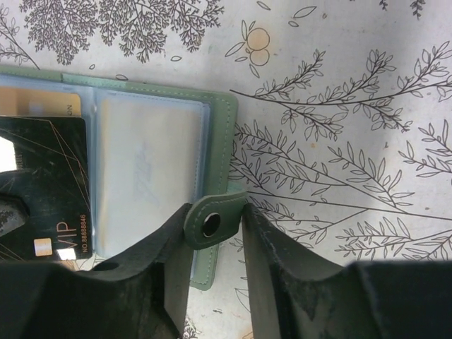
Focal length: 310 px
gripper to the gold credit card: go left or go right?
left
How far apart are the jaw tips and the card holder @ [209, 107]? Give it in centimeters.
5.0
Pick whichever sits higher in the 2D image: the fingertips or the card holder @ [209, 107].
the card holder @ [209, 107]
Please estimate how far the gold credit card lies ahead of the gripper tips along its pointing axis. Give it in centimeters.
5.8
